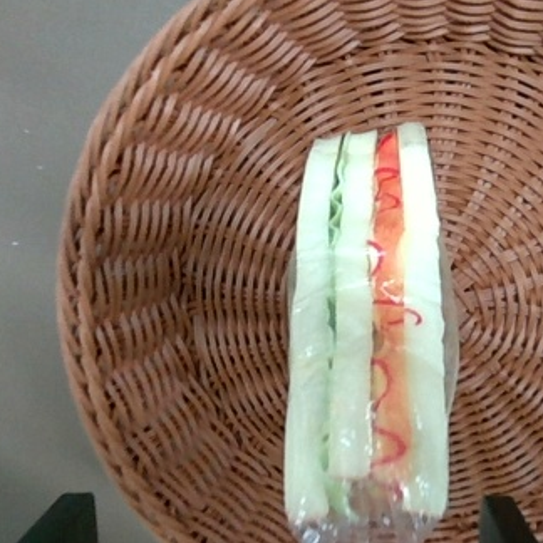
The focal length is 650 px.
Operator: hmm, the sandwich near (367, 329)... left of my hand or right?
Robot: right
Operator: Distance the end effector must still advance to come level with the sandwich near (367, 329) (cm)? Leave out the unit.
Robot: 4.9
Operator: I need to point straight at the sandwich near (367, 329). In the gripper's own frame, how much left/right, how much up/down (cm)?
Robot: 2.1 right / 3.5 up
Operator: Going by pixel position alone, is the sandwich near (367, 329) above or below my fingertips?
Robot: above
